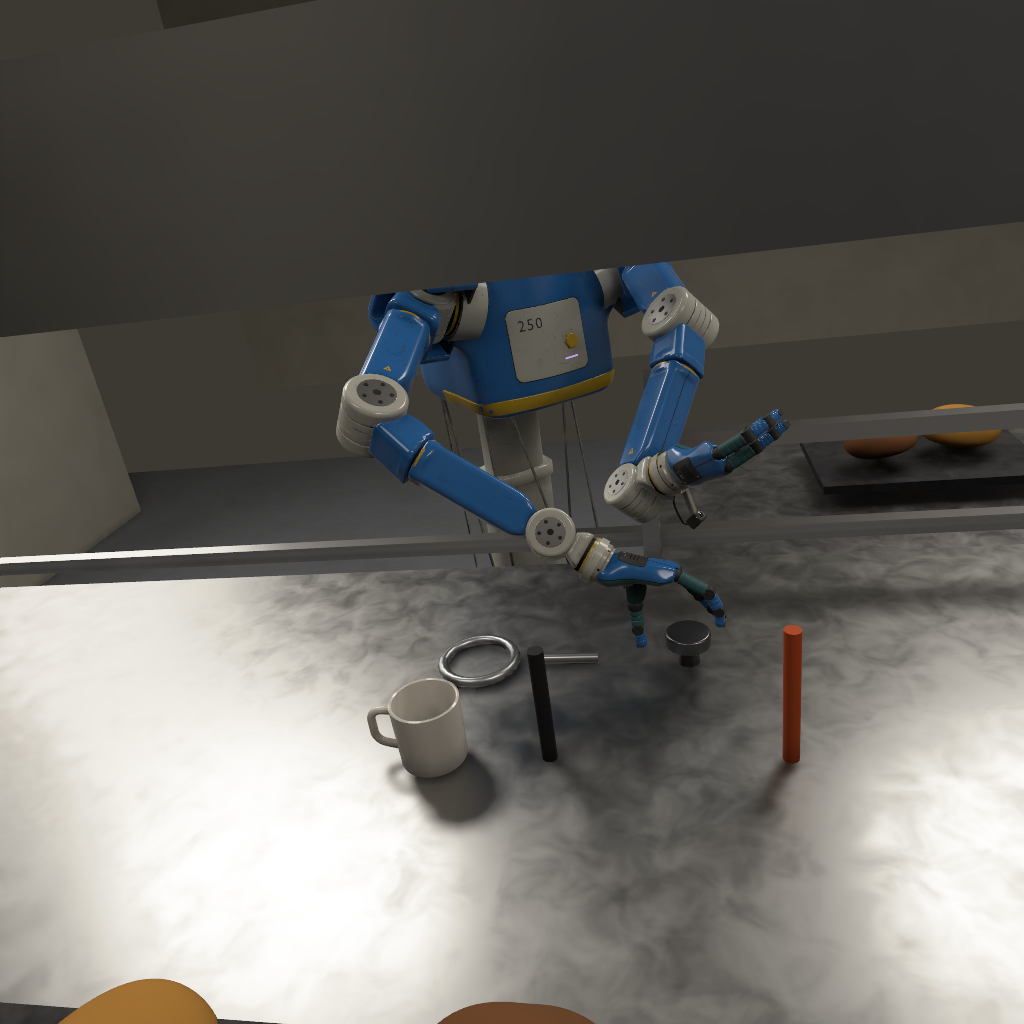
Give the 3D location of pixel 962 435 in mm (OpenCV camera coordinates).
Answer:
(935, -159, 1663)

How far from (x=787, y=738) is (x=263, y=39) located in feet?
3.15

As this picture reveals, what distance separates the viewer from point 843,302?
20.461 ft

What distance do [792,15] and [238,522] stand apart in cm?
461.5

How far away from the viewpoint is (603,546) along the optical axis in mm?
1090

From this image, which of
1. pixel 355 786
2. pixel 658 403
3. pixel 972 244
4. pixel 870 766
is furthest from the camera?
pixel 972 244

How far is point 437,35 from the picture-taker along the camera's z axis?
96 millimetres

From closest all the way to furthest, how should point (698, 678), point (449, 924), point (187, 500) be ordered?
point (449, 924)
point (698, 678)
point (187, 500)

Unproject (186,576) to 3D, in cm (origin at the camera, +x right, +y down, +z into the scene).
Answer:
(-158.0, 31.3, 388.6)

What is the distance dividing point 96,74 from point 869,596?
130.3 centimetres

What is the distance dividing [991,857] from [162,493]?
5051 millimetres

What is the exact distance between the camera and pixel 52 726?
1.21m

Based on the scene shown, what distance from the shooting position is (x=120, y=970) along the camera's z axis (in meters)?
0.81

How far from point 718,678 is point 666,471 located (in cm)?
29.5

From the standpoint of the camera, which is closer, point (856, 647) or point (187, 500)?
point (856, 647)

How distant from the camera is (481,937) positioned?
787mm

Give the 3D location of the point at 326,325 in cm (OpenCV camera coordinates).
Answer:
(-161.3, -162.2, 696.3)

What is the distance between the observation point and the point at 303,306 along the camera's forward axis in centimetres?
692.3

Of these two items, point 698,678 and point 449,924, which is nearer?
point 449,924

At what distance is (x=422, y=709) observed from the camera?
3.457 ft

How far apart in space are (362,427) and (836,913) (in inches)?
32.23

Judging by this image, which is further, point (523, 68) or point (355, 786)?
point (355, 786)

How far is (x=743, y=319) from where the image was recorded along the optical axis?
21.015 feet
